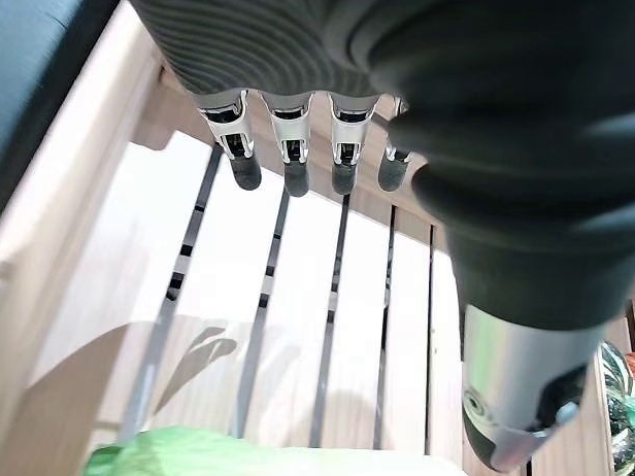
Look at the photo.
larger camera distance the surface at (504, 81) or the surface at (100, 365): The surface at (100, 365).
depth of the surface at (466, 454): 0.391 m.
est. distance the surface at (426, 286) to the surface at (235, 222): 0.287 m.
